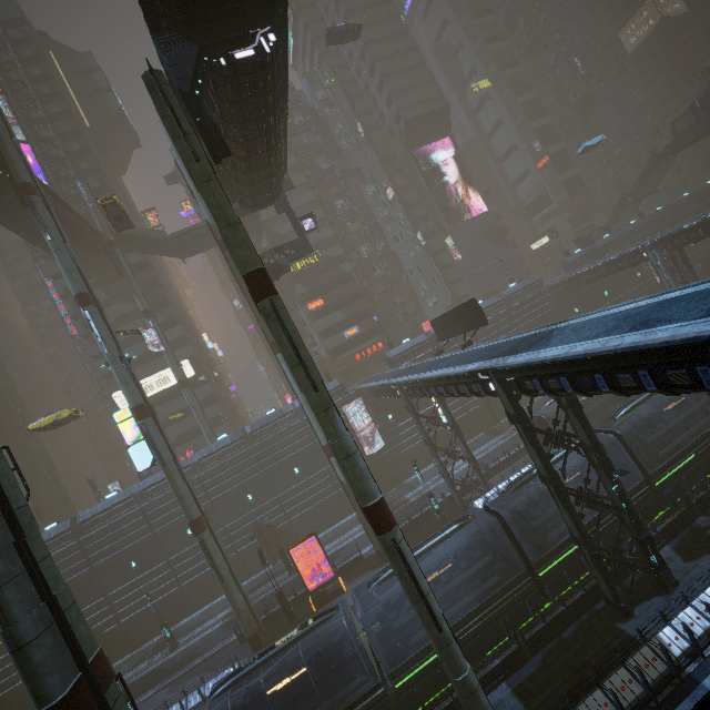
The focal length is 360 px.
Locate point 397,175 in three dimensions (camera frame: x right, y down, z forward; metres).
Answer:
(7.45, -31.26, 61.94)

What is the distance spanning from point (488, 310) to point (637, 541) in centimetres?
3441

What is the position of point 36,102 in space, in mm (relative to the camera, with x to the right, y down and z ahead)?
(-45090, -35680, 50188)

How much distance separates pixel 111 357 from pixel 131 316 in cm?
2862

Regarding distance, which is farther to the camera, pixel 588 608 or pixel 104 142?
pixel 104 142

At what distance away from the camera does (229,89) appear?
15.7 metres

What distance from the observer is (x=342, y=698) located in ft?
51.8

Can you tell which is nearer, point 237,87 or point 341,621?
point 237,87

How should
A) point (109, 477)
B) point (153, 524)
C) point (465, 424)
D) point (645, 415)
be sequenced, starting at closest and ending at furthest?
point (645, 415) → point (153, 524) → point (465, 424) → point (109, 477)

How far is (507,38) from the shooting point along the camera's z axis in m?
72.9

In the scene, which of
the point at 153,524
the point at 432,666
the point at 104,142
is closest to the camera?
the point at 432,666

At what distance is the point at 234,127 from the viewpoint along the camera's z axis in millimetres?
17734

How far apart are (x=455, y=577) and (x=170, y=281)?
6137cm

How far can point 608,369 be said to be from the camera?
10.3 meters

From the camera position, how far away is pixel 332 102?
5906 centimetres

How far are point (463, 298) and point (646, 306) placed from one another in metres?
52.0

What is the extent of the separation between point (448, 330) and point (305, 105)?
54.8 meters

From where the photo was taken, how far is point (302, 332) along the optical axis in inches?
2092

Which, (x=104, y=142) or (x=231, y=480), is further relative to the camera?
(x=104, y=142)

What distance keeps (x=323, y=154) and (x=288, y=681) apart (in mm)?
62985

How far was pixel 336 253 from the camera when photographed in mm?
52844

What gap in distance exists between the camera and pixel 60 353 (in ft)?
230

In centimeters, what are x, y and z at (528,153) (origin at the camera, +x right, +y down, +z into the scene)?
(3613, -4190, 7388)
